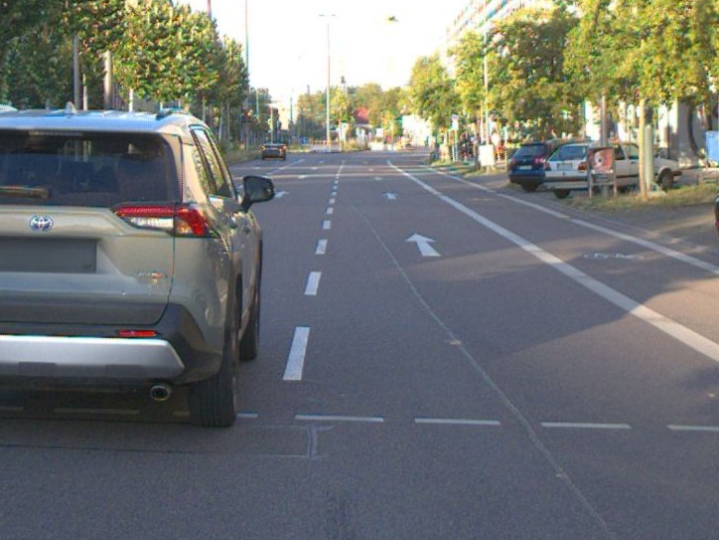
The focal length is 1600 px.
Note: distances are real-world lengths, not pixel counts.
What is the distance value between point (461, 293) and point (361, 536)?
434 inches

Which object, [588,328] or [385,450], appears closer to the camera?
[385,450]

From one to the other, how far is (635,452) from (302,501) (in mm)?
2183

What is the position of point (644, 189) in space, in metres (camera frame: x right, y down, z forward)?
(6.50, -1.77, 37.32)

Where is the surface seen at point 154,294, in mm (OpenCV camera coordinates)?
(-953, 109, 7432)

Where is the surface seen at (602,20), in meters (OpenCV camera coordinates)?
(5.50, -5.41, 36.66)

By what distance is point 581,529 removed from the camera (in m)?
7.02

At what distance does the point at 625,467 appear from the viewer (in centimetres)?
839

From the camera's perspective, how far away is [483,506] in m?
7.37

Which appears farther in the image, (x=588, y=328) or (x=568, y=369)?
(x=588, y=328)

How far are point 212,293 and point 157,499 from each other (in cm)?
96

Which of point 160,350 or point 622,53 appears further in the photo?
point 622,53

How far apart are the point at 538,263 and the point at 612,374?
1044cm

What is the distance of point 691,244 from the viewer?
2569cm

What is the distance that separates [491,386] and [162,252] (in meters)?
4.08

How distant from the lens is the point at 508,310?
624 inches

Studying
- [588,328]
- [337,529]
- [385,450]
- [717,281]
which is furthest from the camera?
[717,281]

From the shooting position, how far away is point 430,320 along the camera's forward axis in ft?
48.9

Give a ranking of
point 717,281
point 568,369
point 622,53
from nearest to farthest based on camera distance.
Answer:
point 568,369 → point 717,281 → point 622,53

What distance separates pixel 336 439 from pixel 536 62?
45.0 m

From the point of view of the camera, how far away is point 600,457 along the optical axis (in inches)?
337

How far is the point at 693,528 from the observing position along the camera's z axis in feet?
23.3

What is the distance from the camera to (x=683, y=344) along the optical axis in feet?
44.5
